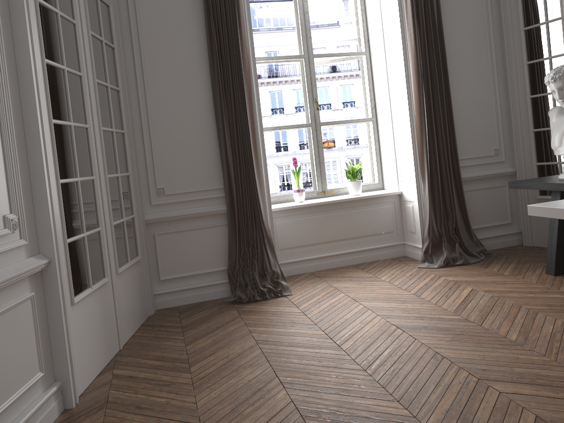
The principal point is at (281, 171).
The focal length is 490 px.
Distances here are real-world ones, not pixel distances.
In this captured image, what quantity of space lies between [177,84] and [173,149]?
1.85 feet

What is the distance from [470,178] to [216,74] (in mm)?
2731

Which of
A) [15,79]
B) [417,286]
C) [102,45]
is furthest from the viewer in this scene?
[417,286]

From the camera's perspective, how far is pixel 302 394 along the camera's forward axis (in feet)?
7.88

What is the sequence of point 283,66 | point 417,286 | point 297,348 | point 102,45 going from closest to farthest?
point 297,348 < point 102,45 < point 417,286 < point 283,66

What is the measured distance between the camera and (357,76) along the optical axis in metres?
8.25

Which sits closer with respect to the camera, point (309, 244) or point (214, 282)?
point (214, 282)

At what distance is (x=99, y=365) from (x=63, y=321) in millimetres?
588

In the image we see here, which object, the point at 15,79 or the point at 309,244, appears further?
the point at 309,244

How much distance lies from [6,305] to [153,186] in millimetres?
2052

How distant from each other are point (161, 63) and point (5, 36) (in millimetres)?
1835

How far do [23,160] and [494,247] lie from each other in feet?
14.4

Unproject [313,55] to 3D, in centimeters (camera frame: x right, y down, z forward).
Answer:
(33, -124, 522)

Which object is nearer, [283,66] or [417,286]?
[417,286]

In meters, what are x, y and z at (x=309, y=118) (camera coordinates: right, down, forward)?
(0.31, -0.58, 5.34)

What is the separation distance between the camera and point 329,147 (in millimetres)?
8248

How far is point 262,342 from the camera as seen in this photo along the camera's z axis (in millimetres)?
3130

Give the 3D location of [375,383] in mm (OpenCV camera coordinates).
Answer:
(466, 1056, 2429)

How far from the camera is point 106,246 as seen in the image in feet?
10.6

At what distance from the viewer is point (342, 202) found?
16.3 ft

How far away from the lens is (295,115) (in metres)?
8.16

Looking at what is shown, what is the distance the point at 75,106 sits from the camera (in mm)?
2998

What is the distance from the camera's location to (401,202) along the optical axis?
5.12m
